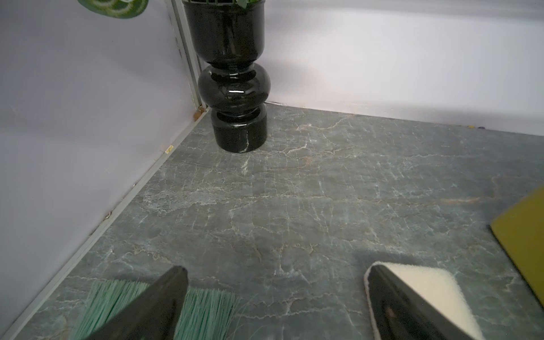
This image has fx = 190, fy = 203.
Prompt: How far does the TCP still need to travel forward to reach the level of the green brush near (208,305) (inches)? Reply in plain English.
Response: The fingertips would draw even with the green brush near (208,305) after a forward move of 1.5 in.

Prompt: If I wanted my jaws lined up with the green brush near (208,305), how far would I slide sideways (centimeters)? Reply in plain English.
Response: The lateral offset of the green brush near (208,305) from the gripper fingertips is 5.8 cm to the left.

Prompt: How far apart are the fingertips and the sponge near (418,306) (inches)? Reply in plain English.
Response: The sponge near (418,306) sits 2.3 in from the gripper's fingertips.

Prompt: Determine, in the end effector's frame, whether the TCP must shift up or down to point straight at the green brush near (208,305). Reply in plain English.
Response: For pointing at the green brush near (208,305), the required vertical shift in the gripper frame is down.

